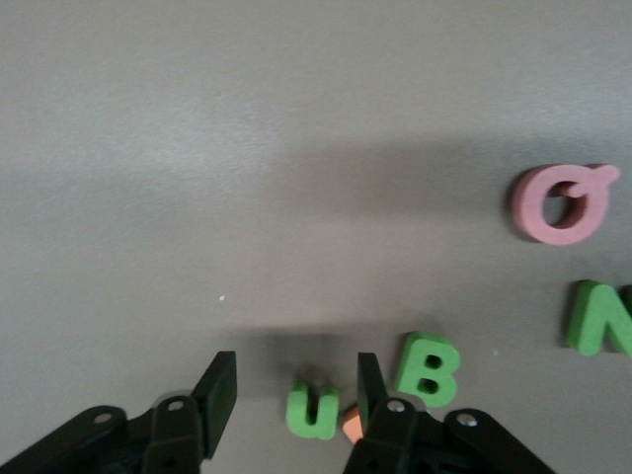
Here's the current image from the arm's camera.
depth of the surface at x=411, y=331: 173mm.
deeper object, the surface at x=550, y=447 vs the surface at x=462, y=99: The surface at x=550, y=447.
deeper object, the surface at x=452, y=348 vs the surface at x=272, y=446: The surface at x=272, y=446.
d(the orange letter at x=351, y=427, the surface at x=272, y=446): 45mm.
straight-line distance the surface at x=550, y=447 to the surface at x=330, y=26: 212mm.
distant one of the surface at x=330, y=26, the orange letter at x=351, y=427: The orange letter at x=351, y=427.
the surface at x=452, y=348 to the surface at x=462, y=99 dist: 104mm.
the surface at x=251, y=319 range from camera: 177mm.
